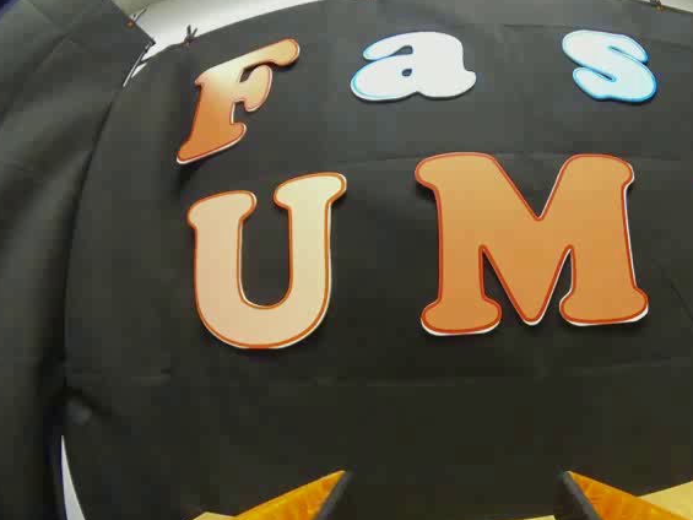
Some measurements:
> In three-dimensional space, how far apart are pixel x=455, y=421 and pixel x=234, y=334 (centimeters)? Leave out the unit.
41.2
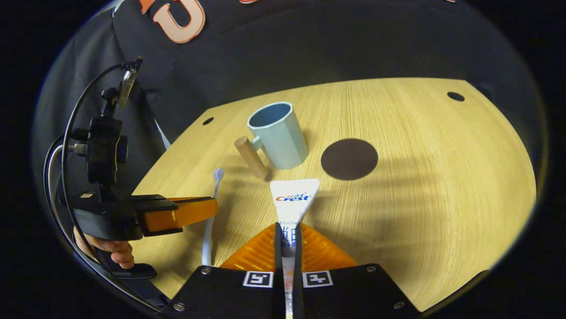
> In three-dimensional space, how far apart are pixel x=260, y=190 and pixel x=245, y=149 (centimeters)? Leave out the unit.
8.8
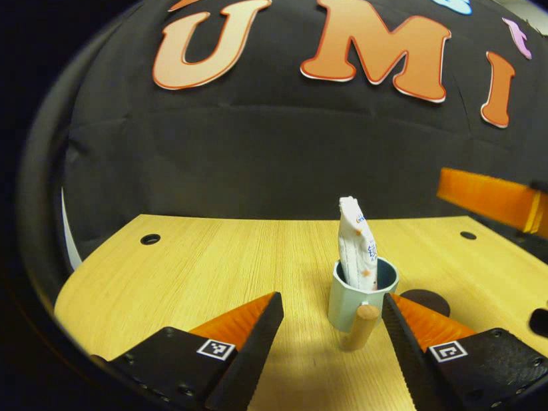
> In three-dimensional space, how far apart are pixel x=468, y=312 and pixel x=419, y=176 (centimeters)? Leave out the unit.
43.0
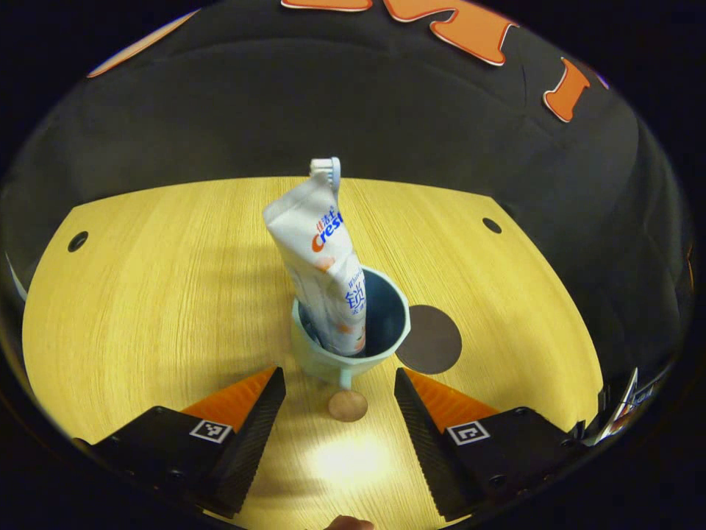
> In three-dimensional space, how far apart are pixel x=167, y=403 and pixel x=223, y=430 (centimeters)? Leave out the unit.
17.3
